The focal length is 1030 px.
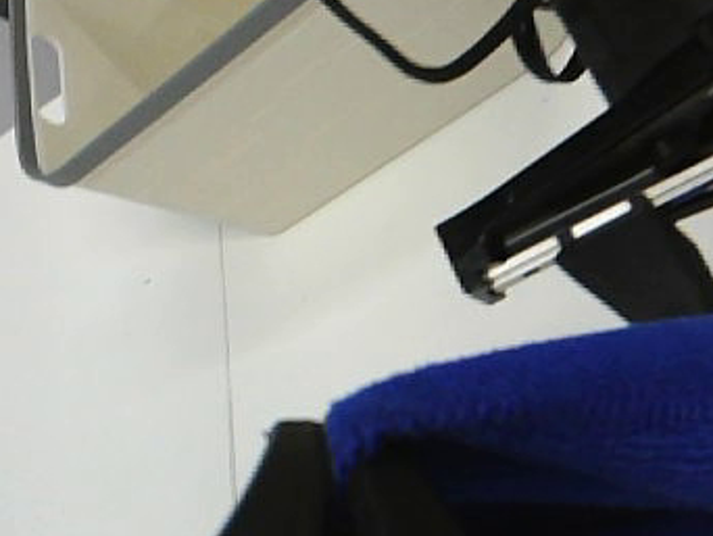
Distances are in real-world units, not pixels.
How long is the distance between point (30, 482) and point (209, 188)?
1.318ft

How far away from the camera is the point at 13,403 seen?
101.6cm

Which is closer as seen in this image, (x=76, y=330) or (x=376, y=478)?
(x=376, y=478)

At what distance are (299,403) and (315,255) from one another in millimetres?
113

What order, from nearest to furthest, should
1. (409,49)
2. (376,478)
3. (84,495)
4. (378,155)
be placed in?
1. (376,478)
2. (409,49)
3. (378,155)
4. (84,495)

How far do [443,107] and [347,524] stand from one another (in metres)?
0.626

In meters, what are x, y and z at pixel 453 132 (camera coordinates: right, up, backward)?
(0.069, 0.096, -0.728)

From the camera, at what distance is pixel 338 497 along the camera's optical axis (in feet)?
0.333

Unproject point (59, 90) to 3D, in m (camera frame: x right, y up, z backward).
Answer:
(-0.227, 0.135, -0.776)

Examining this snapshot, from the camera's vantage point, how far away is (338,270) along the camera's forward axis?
30.31 inches

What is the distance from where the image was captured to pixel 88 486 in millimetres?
905

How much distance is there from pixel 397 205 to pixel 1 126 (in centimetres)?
95.4

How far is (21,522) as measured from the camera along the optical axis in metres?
0.957

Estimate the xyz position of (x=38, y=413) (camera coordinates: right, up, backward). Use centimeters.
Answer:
(-30.3, -13.9, -98.1)

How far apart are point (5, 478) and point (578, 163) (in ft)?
2.701

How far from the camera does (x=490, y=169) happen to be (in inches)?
27.53

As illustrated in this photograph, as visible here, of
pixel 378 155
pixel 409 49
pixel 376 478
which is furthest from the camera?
pixel 378 155

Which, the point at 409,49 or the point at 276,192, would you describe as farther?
the point at 276,192

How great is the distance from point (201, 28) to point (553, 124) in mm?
360

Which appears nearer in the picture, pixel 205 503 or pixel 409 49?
pixel 409 49

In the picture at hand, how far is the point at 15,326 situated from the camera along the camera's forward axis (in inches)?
41.24

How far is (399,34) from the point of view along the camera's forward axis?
62.5 centimetres

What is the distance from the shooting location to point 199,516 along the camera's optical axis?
80.6 cm
